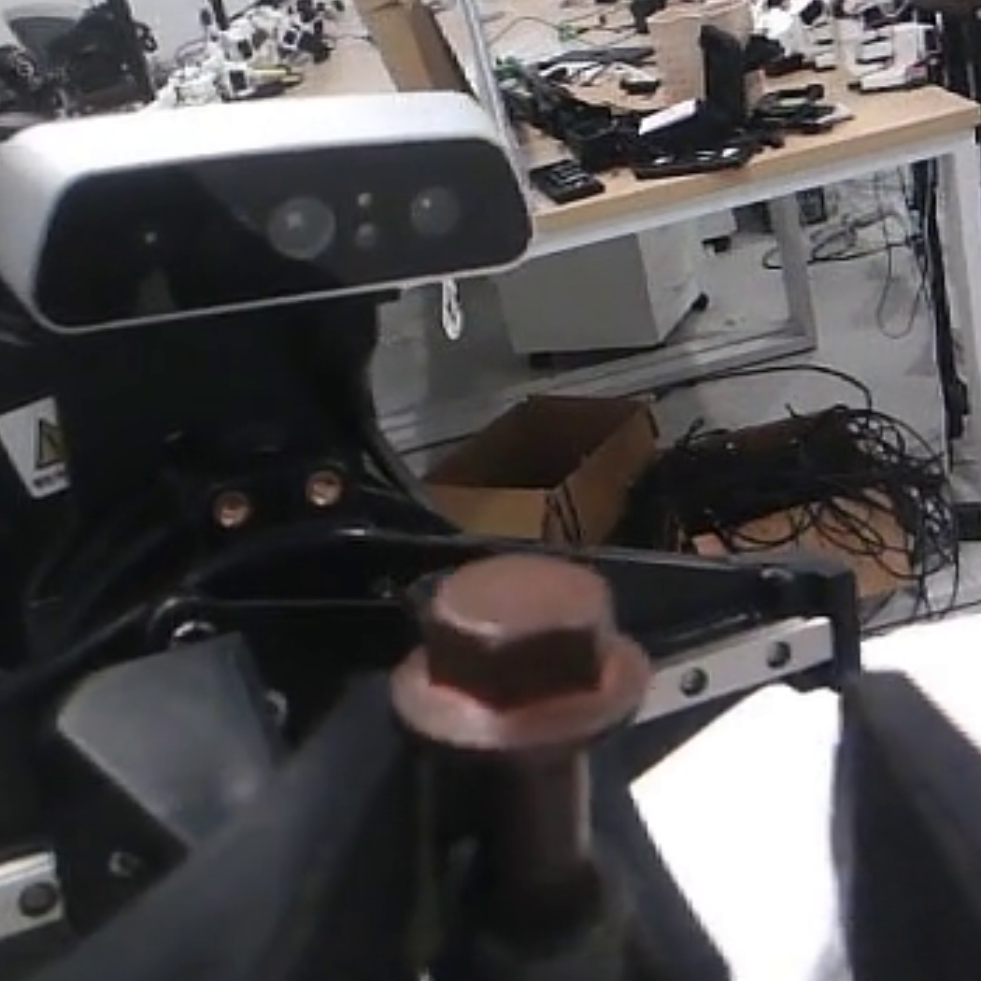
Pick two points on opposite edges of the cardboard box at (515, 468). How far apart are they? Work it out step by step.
Physical size: about 33.3 cm
Endpoints: (436, 466), (640, 473)
Size in the image = sqrt((640 - 436)^2 + (473 - 466)^2) = 204 px
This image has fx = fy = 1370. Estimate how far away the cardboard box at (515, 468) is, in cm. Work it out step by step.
Depth = focal length * physical size / size in the image = 1370 * 33.3 / 204 = 223.6 cm
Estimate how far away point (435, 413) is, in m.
3.072
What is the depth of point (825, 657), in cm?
22.0
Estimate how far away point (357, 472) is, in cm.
22.2
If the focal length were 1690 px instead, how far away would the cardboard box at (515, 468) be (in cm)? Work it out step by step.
Depth = focal length * physical size / size in the image = 1690 * 33.3 / 204 = 275.9 cm
